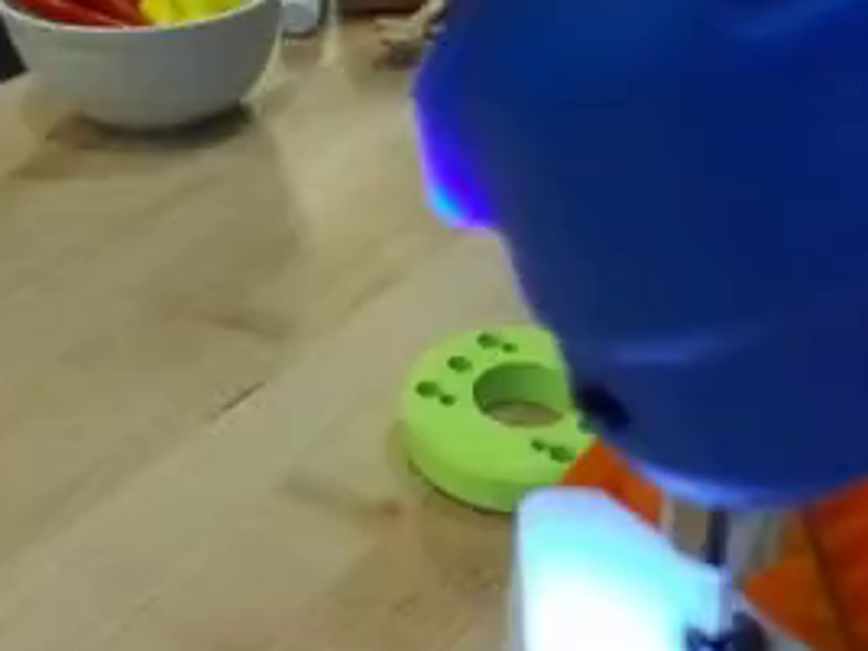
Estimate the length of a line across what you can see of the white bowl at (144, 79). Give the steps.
Physical span ≈ 13.5 cm
Opposite edges: (8, 30), (276, 30)
Apparent span = 276 − 8 = 268 px
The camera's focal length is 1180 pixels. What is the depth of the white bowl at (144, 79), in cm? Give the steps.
Depth = focal length × physical span / apparent span = 1180 × 13.5 / 268 = 59.4 cm
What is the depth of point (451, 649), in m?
0.362
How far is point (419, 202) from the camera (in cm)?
58.2
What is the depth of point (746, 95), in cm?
8.2
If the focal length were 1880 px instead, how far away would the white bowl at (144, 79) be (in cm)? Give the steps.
Depth = focal length × physical span / apparent span = 1880 × 13.5 / 268 = 94.7 cm
